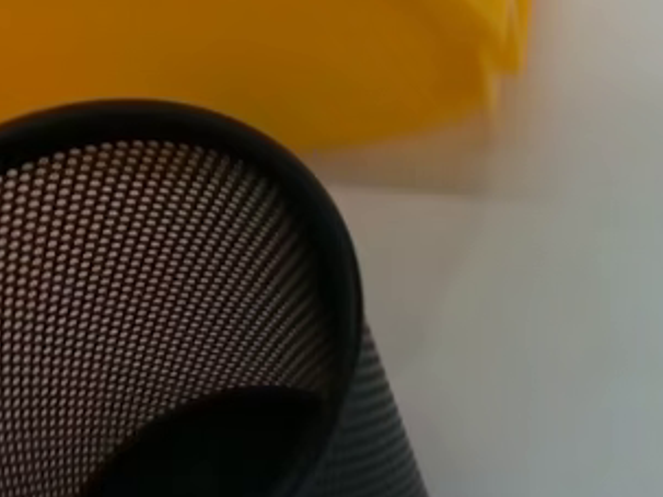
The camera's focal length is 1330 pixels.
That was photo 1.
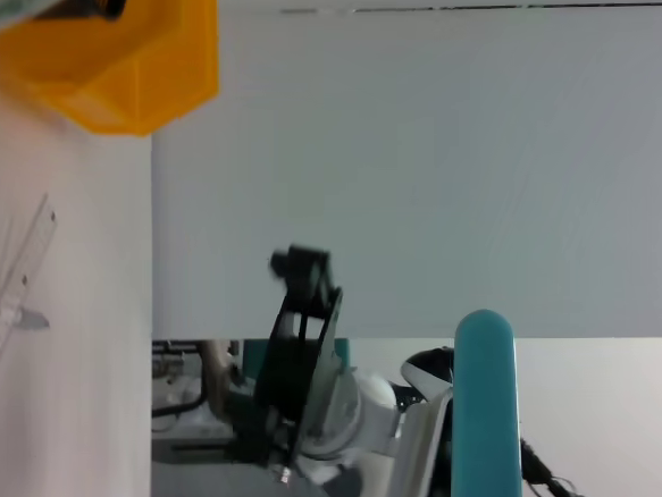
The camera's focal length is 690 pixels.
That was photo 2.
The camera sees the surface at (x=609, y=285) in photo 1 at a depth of twenty-nine centimetres.
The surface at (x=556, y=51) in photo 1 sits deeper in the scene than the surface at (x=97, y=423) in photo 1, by six centimetres.
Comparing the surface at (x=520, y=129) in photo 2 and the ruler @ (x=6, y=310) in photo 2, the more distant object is the surface at (x=520, y=129) in photo 2.
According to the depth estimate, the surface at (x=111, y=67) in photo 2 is forty centimetres from the camera.
